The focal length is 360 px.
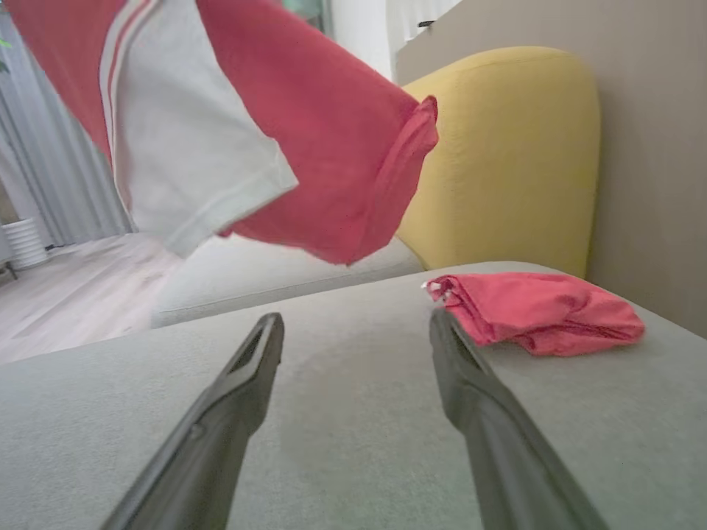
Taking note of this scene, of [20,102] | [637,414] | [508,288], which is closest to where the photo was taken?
[637,414]

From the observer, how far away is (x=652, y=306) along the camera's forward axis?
2.092 ft

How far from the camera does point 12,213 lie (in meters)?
2.733

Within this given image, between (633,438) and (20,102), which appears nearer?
(633,438)

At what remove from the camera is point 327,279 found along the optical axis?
692 mm

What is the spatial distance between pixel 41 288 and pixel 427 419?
2749 millimetres

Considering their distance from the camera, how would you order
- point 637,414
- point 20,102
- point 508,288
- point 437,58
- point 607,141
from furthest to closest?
point 20,102 → point 437,58 → point 607,141 → point 508,288 → point 637,414

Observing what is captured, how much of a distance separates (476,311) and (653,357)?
15.3 cm

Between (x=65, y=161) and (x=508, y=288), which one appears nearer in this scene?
(x=508, y=288)

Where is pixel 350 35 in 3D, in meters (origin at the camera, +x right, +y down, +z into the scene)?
(-0.017, -1.473, 2.444)

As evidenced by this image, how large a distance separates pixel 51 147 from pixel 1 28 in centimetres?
95.9

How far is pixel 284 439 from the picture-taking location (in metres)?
0.263

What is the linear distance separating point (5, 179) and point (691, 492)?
4276 millimetres

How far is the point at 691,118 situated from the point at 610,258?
0.270 meters

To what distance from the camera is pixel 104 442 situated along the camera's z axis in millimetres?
278

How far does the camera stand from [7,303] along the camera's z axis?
2000 mm

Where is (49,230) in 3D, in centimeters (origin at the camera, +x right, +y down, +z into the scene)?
(-285.9, -33.1, 337.7)

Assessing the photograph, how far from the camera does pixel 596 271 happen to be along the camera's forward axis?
0.747 meters

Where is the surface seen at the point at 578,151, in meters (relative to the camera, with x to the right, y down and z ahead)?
(0.397, -0.200, 0.654)

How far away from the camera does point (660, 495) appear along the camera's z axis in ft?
0.631

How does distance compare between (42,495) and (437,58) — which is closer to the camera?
(42,495)

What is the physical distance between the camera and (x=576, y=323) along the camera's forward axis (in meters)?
0.317

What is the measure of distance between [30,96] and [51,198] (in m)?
0.860
